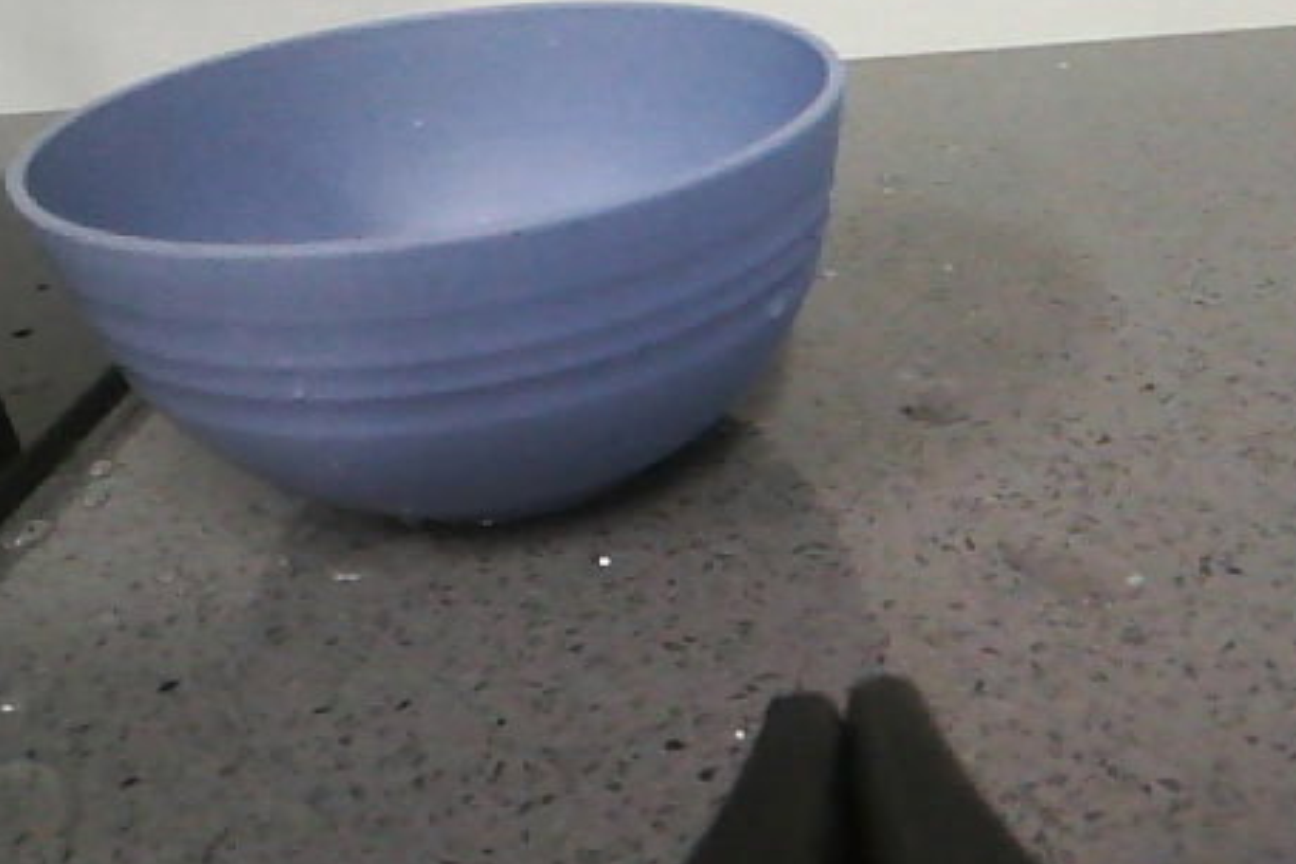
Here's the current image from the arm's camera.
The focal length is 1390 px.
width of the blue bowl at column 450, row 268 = 0.121 m
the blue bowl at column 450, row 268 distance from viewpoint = 0.200 m
